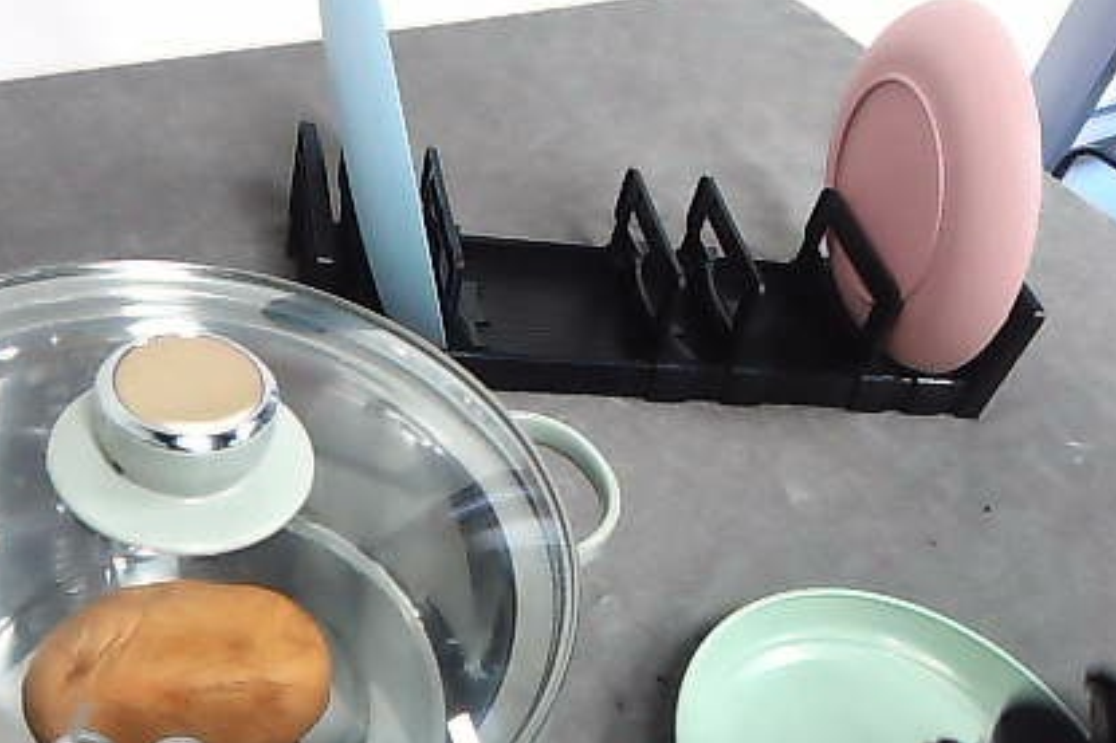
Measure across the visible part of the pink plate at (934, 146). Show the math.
Real size: about 19.3 cm
Edges: (933, 1), (933, 371)
Apparent size = 371 - 1 = 370 px
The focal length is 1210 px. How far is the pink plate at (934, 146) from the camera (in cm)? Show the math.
Depth = focal length * real size / apparent size = 1210 * 19.3 / 370 = 63.1 cm
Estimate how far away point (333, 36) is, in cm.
50.8
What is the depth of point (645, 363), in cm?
66.4
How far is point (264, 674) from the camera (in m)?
0.39
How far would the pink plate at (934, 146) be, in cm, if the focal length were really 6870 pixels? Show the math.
Depth = focal length * real size / apparent size = 6870 * 19.3 / 370 = 358.4 cm
